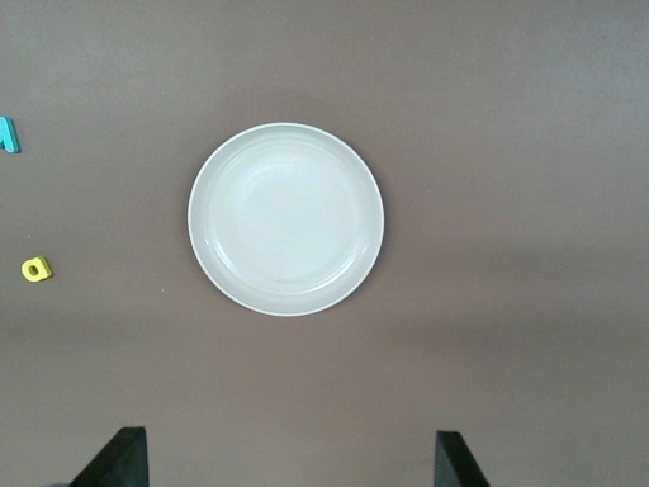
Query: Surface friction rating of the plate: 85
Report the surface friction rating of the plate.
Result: 85
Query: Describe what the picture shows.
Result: A round, pale plate sits on a brownish-grey surface, with a yellow letter and a partly visible blue piece at the left and two dark gripper fingers at the bottom edge.
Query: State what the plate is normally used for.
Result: It is normally used for serving or holding food.
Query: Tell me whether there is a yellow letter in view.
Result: Yes, there is.
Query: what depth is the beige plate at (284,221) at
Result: That's 519 mm.
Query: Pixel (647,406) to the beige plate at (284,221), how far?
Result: About 481 mm apart.
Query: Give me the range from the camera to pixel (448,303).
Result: Roughly 542 mm from the viewpoint.
